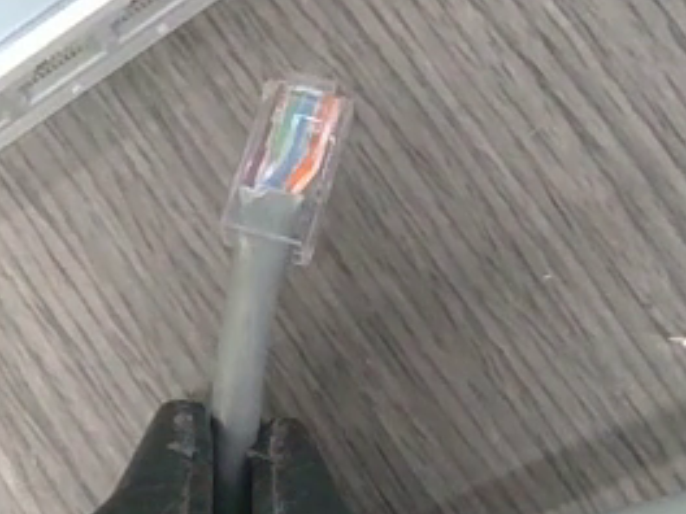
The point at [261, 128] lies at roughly 5.5 in from the camera.
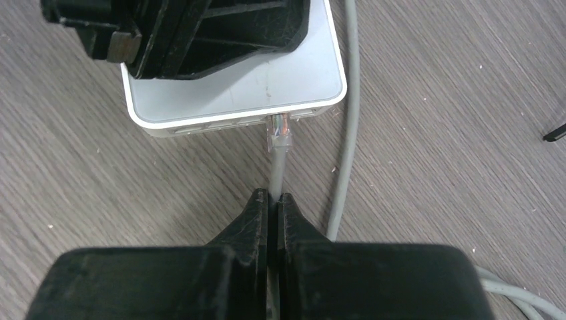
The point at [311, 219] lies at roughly 6.2 in from the camera.
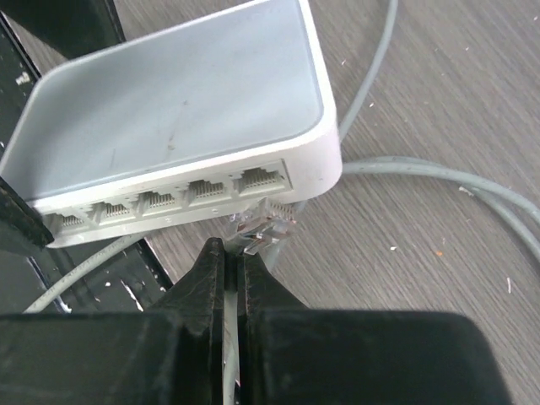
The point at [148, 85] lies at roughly 4.3 in from the camera.
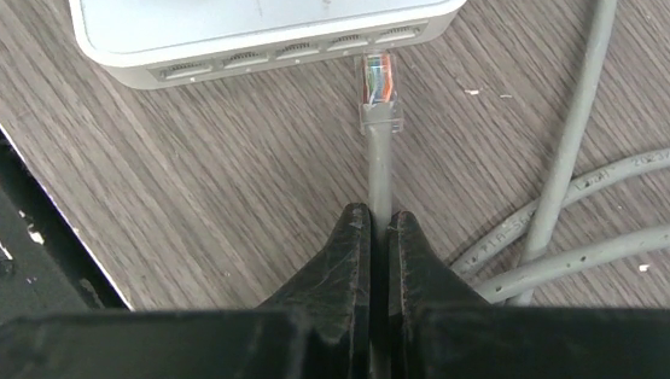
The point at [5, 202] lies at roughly 5.8 in from the camera.
